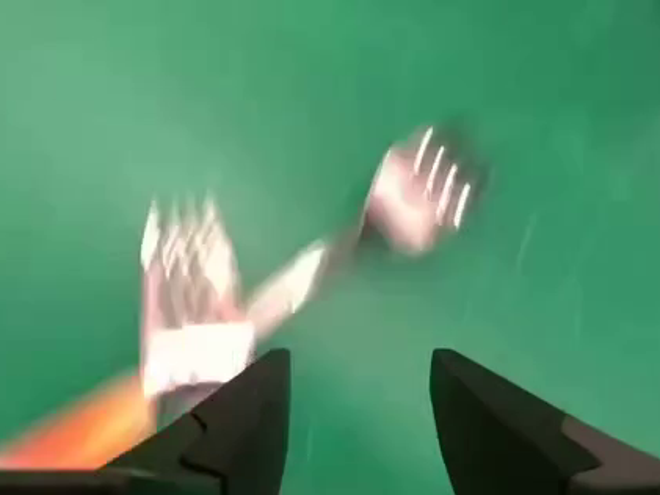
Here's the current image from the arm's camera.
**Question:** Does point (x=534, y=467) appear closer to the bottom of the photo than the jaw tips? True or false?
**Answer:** True.

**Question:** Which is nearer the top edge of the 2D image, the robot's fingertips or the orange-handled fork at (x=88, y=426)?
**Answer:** The robot's fingertips are closer to the top edge than the orange-handled fork at (x=88, y=426).

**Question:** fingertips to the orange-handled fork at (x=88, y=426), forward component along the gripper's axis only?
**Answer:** Close to 2.9 centimetres.

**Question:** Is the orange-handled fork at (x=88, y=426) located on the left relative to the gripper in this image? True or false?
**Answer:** True.

